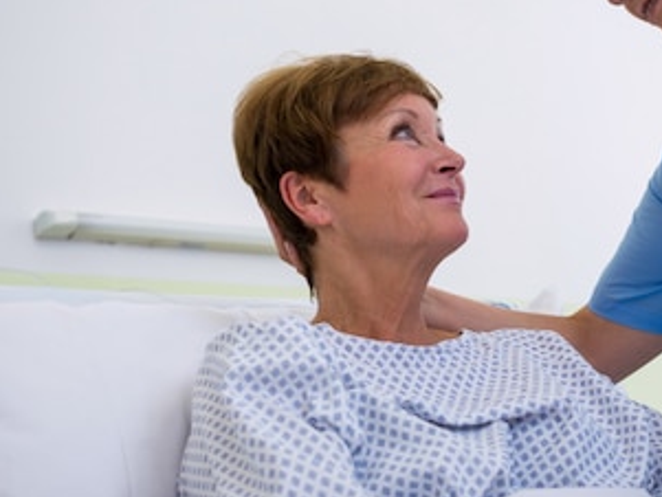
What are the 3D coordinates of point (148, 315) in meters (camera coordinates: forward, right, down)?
(1.61, -0.22, 0.08)

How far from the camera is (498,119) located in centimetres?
282

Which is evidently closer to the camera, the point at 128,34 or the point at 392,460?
the point at 392,460

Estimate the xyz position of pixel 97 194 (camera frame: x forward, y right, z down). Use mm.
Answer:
(2382, -409, -95)

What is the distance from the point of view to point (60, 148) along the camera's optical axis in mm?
2367

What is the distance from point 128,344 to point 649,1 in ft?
2.44

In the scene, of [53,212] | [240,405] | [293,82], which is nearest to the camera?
[240,405]

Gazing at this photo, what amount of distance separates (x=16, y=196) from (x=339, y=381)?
1129 mm

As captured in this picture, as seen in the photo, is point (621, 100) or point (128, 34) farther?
point (621, 100)

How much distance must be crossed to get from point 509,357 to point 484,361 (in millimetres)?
35

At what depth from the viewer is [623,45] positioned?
9.92ft

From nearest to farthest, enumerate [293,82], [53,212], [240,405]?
[240,405]
[293,82]
[53,212]

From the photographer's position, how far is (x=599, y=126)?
2.94 m

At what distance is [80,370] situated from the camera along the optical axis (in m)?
1.49

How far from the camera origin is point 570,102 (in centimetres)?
292

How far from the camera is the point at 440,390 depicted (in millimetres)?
1456

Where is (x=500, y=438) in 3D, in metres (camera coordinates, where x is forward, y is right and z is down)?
(1.39, 0.18, 0.20)

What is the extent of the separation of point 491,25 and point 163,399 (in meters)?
1.60

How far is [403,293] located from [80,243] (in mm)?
924

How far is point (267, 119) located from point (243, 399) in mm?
493

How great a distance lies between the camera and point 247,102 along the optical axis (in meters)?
1.73

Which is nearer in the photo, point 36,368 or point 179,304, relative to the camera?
point 36,368

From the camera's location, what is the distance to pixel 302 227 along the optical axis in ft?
5.49
